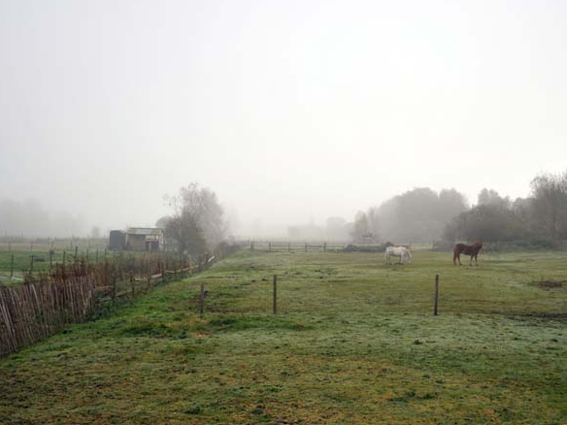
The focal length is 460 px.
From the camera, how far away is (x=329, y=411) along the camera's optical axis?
752 cm

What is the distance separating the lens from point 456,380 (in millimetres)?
9013

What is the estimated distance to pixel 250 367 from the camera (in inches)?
399

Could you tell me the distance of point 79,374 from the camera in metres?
9.88

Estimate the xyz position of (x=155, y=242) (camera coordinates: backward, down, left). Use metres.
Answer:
(-68.91, 4.42, 18.70)

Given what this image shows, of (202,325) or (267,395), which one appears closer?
(267,395)

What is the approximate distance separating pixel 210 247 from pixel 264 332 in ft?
156

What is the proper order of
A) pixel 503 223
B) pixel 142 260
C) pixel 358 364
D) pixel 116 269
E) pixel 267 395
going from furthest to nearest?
pixel 503 223, pixel 142 260, pixel 116 269, pixel 358 364, pixel 267 395

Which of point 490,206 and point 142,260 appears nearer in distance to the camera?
point 142,260

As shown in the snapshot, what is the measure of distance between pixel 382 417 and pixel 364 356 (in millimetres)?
3618

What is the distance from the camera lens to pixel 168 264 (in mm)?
32000

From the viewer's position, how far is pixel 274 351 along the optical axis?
451 inches

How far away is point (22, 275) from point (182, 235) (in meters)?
23.0

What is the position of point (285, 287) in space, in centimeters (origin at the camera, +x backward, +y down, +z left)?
(-2300, 378, -15)

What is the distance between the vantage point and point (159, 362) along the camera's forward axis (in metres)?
10.7

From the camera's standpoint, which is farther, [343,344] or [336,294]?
[336,294]

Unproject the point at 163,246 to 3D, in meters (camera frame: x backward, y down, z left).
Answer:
(-65.87, 4.91, 16.80)

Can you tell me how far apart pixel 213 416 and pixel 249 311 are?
924cm

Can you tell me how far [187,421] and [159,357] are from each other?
13.5 feet

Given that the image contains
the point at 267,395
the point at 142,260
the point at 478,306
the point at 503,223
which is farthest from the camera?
the point at 503,223

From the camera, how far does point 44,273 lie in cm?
1846

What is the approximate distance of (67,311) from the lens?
14970mm

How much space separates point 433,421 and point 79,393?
20.6ft
